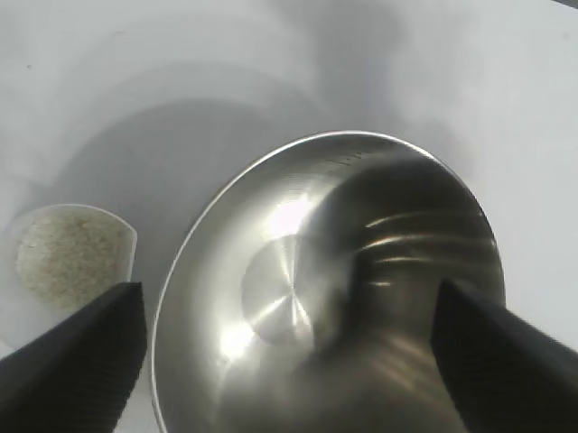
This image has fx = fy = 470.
1. Where in the image do you see a bowl, and how far from the camera (in centimeters)? If something is missing from the image, reply "NOT_FOUND".
column 298, row 299, 33.1 centimeters
2. Kindly provide the distance between the spot at pixel column 548, row 319 and the spot at pixel column 117, row 250. Answer in centimeters.
~37.4 centimeters
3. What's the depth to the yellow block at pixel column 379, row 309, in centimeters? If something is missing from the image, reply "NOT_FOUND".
NOT_FOUND
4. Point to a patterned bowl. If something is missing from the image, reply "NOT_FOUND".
NOT_FOUND
